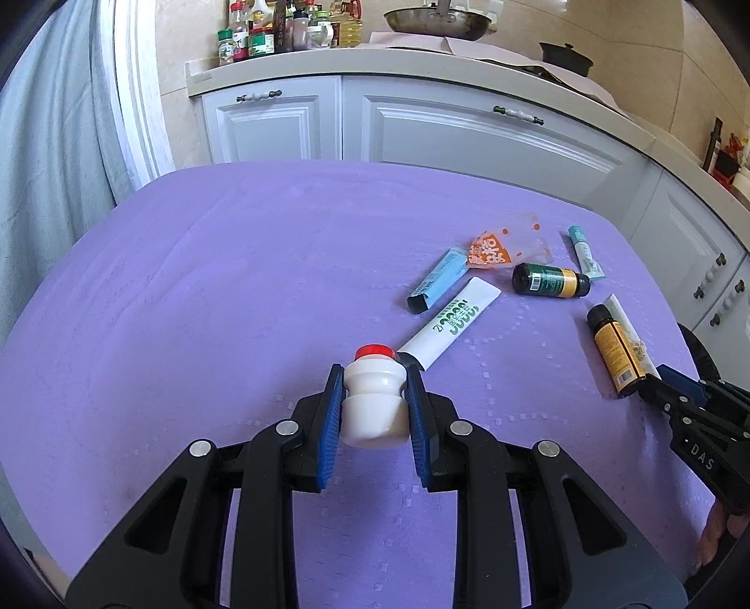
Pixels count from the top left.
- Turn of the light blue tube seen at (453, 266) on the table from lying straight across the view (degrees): 56
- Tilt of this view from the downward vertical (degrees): 42
